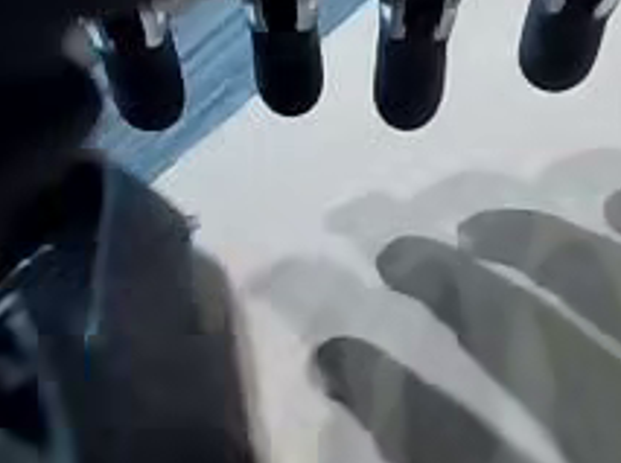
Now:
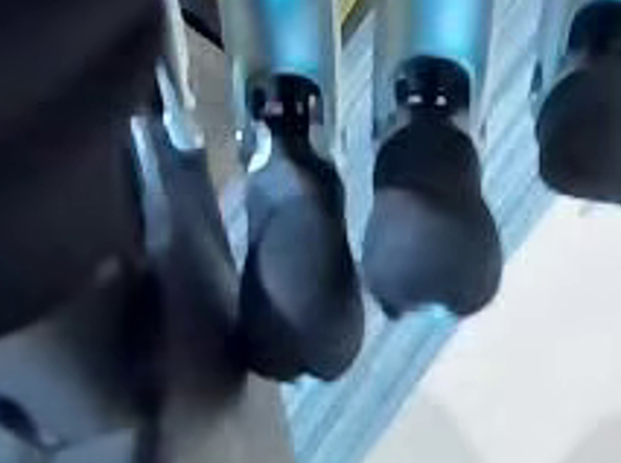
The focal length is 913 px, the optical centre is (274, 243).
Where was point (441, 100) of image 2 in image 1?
on the gripper
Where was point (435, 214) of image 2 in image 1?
moved
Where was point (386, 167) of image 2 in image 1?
on the gripper
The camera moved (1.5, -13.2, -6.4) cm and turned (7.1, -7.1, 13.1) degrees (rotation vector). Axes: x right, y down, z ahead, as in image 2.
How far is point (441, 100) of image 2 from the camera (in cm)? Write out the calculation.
Same point in image 1: it moves with the camera, so can't triangulate
Depth by eye ≈ 12.5 cm
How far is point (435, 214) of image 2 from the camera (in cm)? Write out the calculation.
Same point in image 1: it moved, so can't triangulate
Depth by eye ≈ 10.7 cm
